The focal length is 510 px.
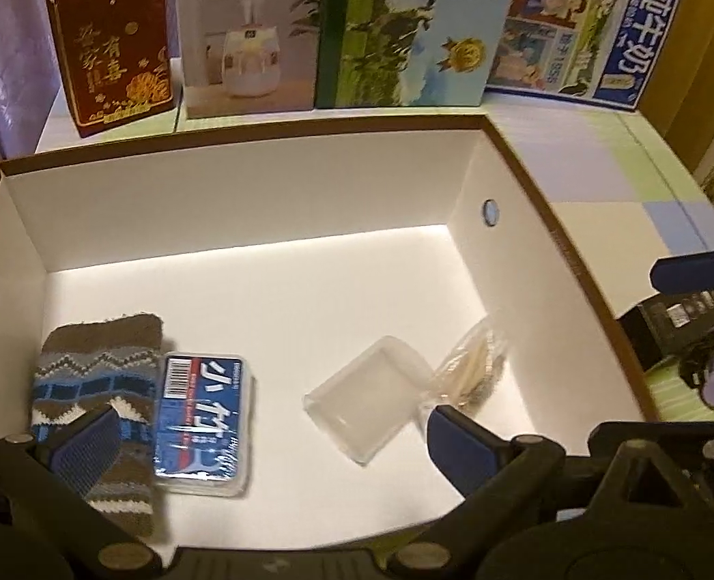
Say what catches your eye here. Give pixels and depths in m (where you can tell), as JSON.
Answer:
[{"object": "clear case", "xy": [203, 421]}, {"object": "knitted sock", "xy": [97, 373], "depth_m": 0.272}, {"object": "white open box", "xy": [261, 182], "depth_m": 0.341}, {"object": "humidifier box", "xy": [248, 18], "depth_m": 0.411}]

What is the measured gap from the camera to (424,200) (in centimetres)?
40.4

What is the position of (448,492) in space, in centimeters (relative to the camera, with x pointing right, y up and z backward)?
(6.2, -12.9, -30.7)

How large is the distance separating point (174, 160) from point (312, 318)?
0.147 meters

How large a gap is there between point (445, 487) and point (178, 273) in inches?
9.67

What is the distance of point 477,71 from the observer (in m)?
0.529

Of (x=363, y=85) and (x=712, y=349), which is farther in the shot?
(x=363, y=85)

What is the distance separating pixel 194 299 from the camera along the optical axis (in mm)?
359

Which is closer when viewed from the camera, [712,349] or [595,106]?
[712,349]

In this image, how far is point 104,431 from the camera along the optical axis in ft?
0.381

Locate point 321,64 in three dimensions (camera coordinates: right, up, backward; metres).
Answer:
(-0.030, 0.225, -0.475)

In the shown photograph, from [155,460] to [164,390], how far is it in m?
0.044

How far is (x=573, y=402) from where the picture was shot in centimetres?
29.5

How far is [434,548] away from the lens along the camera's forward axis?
0.065 metres

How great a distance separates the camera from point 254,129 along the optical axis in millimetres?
309

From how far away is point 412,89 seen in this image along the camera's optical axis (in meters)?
0.529

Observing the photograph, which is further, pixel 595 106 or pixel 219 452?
pixel 595 106

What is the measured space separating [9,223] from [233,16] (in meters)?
0.271
